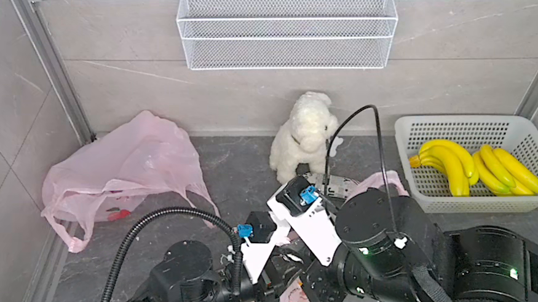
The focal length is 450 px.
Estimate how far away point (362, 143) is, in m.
1.221
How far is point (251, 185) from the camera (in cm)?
112.8
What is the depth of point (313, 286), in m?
0.464
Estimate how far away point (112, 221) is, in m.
1.052
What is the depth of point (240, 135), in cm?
123.9
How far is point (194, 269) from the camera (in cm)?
50.7
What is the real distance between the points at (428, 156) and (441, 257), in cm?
75.9
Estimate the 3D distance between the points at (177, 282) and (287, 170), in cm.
62.1
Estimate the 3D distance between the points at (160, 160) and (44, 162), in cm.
26.9
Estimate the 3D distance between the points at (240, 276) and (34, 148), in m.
0.703
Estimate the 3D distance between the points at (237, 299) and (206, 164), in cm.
63.1
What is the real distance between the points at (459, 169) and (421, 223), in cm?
74.0
